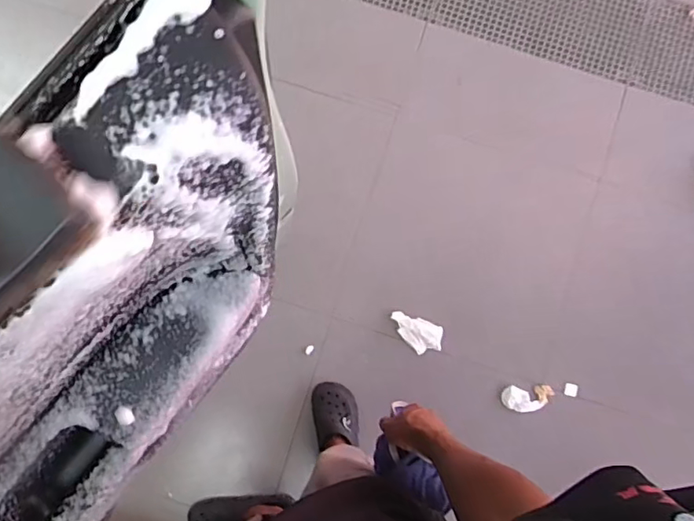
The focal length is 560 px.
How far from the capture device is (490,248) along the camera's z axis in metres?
1.861

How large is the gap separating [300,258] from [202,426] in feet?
1.760

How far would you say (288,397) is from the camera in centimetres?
152.4

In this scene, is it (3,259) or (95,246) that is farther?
(95,246)

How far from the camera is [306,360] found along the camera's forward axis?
1.551 m

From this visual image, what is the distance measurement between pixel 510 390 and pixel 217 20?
1487 mm

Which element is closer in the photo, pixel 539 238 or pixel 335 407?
pixel 335 407

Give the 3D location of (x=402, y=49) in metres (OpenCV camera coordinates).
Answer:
(0.157, -0.626, 1.806)

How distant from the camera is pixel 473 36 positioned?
70.78 inches

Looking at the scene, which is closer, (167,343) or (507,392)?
(167,343)

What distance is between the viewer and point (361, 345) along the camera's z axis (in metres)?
1.565

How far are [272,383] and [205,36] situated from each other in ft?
4.337

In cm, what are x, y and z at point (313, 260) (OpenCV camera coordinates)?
(-9.6, 0.4, 156.5)

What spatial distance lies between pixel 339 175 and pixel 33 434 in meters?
1.584

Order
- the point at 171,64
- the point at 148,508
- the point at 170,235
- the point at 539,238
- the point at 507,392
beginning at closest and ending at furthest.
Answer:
the point at 171,64
the point at 170,235
the point at 148,508
the point at 507,392
the point at 539,238

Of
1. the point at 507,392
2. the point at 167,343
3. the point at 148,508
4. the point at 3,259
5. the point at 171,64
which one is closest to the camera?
the point at 3,259

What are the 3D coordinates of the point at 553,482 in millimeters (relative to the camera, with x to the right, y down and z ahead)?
(540, 588, 1515)

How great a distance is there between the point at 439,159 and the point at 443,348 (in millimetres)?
608

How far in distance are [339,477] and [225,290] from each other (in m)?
0.358

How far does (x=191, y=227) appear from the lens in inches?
14.01

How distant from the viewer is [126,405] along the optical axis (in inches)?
19.05

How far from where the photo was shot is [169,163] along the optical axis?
29.3 centimetres

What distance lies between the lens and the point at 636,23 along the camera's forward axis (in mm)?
1914
